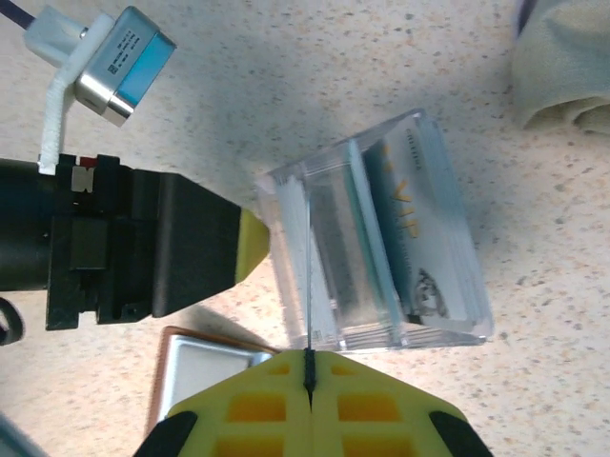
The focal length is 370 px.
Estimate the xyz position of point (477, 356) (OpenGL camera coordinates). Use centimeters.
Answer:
(9.7, -7.1, -21.0)

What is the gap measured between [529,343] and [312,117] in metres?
0.18

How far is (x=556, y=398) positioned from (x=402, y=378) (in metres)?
0.08

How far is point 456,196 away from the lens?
0.15 m

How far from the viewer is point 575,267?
0.19m

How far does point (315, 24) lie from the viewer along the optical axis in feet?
0.80

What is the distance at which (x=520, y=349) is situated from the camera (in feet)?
0.66

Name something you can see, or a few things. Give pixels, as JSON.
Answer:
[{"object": "card", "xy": [319, 303]}, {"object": "clear box", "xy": [286, 195]}]

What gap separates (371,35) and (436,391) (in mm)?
220

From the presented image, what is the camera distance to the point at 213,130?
0.915 feet

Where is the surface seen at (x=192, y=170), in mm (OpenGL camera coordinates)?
(-88, 48, -288)

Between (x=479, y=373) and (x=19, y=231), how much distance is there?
228mm

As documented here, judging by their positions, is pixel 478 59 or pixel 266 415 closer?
pixel 266 415

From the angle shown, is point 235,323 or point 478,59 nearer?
point 478,59

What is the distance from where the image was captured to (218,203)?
160 mm

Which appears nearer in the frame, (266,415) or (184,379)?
(266,415)

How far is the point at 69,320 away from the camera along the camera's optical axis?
131 mm

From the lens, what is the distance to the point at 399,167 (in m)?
0.17
